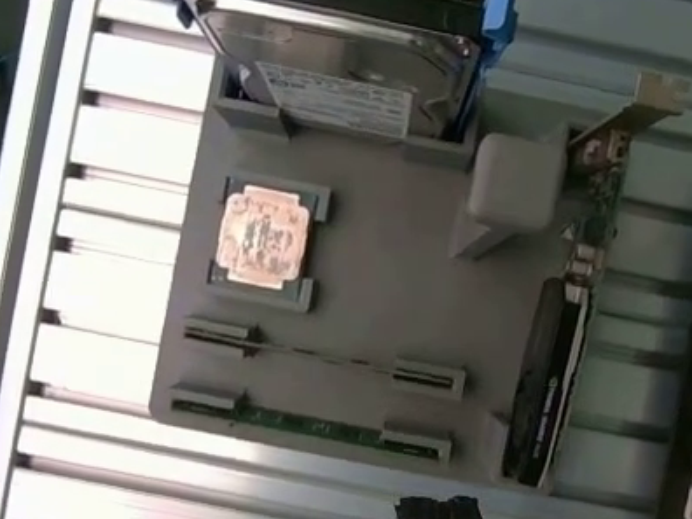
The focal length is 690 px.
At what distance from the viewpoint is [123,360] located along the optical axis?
0.378 metres

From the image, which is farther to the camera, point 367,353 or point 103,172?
point 103,172

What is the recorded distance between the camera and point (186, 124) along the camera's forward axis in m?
0.384

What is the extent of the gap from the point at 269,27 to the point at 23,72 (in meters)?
0.215

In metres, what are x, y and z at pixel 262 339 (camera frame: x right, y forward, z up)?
(-0.043, 0.363, -0.042)

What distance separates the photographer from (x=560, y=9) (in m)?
0.377

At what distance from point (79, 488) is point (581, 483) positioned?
10.74 inches

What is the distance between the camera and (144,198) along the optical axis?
38.3cm

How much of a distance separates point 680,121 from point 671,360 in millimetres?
131

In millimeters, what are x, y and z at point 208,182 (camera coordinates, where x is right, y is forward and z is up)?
(-71, 373, 40)

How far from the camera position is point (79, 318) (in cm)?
38.6

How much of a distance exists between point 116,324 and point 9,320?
0.059m

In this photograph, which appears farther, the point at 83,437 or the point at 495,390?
the point at 83,437

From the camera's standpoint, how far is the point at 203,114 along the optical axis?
0.384 metres

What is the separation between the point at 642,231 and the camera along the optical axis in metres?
0.364

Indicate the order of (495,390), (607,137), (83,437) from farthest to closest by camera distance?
(83,437) > (495,390) > (607,137)

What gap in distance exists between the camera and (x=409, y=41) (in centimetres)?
22.7

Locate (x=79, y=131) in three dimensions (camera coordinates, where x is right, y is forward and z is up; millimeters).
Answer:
(-142, 387, 68)

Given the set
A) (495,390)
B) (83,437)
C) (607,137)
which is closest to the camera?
(607,137)

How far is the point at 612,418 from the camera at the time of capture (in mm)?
358

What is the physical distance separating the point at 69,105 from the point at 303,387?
0.647ft

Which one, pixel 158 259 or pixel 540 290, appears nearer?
pixel 540 290

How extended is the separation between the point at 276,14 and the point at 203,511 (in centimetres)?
26.3
